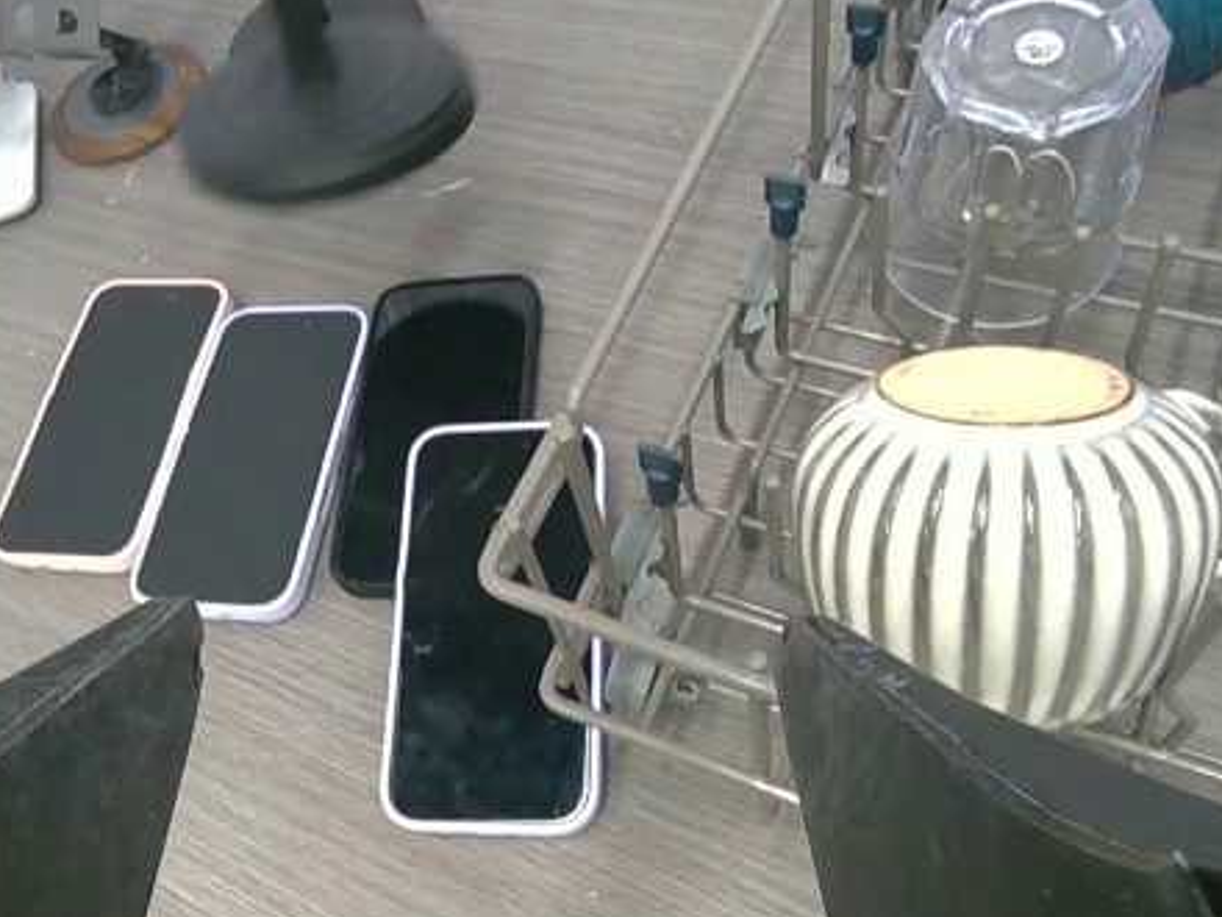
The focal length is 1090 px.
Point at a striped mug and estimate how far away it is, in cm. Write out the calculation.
Pixel: (1009, 512)
Endpoints: (834, 405), (1197, 609)
Apparent span = √((1197 − 834)² + (609 − 405)²) = 416 px
Actual span ≈ 9.5 cm
Distance from the camera = focal length × actual span ÷ apparent span = 1090 × 9.5 ÷ 416 = 24.9 cm
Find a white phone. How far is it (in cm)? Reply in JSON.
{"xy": [101, 448], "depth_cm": 47.5}
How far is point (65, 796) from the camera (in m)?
0.106
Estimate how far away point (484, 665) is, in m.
0.378
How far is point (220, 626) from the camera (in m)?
0.430
